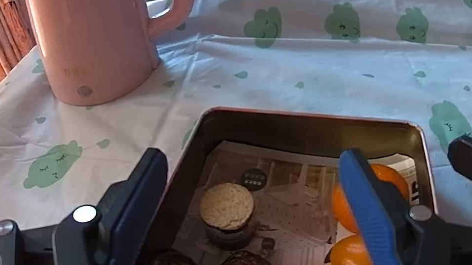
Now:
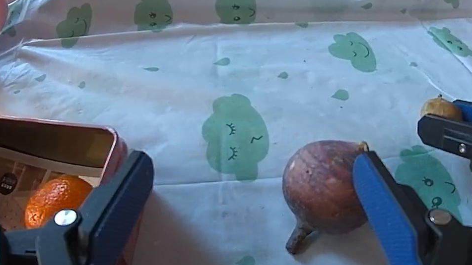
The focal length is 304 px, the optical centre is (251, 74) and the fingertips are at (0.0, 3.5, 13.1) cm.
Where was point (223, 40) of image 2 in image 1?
[410, 55]
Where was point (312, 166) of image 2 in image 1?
out of view
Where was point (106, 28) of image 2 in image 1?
[299, 34]
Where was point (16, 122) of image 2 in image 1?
[294, 117]
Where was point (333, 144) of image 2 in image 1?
out of view
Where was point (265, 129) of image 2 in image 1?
[470, 127]
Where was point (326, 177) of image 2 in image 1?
out of view
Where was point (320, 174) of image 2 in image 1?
out of view
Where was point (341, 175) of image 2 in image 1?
out of view
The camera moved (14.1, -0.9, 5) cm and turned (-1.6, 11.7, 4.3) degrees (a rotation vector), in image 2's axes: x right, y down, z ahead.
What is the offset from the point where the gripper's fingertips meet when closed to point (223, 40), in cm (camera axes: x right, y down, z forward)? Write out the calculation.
Same point in image 1: (410, 55)
Lens distortion: too large to triangulate
Estimated depth ≈ 29.5 cm
Right of the camera = (x - centre x) × depth / focal length = (223 - 251) × 29.5 / 304 = -2.7 cm
Down from the camera = (y - centre y) × depth / focal length = (40 - 74) × 29.5 / 304 = -3.3 cm
Offset = (right, down, depth) - fingertips = (-2.7, -3.3, 29.5) - (0.0, 3.5, 13.1) = (-2.7, -6.8, 16.4) cm
Between the fingers? no
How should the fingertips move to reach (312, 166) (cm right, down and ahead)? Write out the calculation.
Same point in image 1: out of view, so can't triangulate
Estimated depth ≈ 13.0 cm
Right of the camera ≈ 2.7 cm
Down from the camera ≈ 4.1 cm
Offset = (right, down, depth) - fingertips = (2.7, 4.1, 13.0) - (0.0, 3.5, 13.1) = (2.7, 0.6, -0.1) cm
Between the fingers? maybe
